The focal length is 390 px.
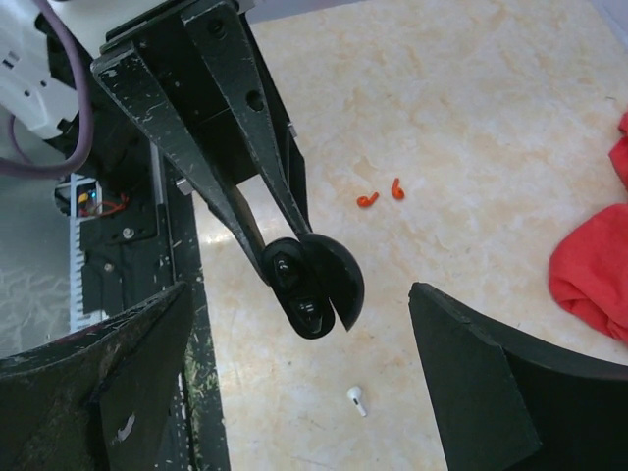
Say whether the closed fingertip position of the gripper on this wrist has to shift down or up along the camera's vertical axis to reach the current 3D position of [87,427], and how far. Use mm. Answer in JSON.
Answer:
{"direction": "down", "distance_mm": 18}

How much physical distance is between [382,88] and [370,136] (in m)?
0.092

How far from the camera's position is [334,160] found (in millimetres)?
547

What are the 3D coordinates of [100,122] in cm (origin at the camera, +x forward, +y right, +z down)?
(41.8, -23.4, -12.8)

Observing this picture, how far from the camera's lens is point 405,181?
1.741 feet

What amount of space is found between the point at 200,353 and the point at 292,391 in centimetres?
12.2

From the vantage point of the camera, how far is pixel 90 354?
0.266 ft

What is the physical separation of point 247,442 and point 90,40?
40.2cm

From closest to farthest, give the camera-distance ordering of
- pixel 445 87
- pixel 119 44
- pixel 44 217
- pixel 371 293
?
1. pixel 119 44
2. pixel 371 293
3. pixel 44 217
4. pixel 445 87

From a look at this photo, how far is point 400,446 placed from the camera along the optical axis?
1.354 ft

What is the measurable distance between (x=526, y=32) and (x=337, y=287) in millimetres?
674

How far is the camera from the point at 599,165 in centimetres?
52.9

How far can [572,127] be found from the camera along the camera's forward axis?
0.553 m

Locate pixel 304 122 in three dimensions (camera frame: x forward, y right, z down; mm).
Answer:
(574, -14, -174)

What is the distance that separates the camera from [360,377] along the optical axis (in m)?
0.441

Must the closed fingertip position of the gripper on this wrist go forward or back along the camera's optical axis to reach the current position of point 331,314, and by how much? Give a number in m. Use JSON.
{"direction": "forward", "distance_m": 0.020}

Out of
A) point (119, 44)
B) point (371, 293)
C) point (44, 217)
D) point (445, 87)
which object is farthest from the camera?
point (445, 87)

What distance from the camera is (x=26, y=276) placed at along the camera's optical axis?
495mm

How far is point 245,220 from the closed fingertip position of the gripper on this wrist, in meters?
0.055

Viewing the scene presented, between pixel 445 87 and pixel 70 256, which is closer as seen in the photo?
pixel 70 256

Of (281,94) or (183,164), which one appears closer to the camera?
(183,164)

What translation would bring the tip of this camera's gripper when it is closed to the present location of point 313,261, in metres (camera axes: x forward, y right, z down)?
(0.017, 0.004, -0.010)

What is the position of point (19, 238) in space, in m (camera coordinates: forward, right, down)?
(0.515, -0.400, 0.000)

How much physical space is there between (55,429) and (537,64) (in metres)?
0.731

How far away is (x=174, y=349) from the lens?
5.08 inches

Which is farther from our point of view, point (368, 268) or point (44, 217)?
point (44, 217)

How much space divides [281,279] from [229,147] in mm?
74
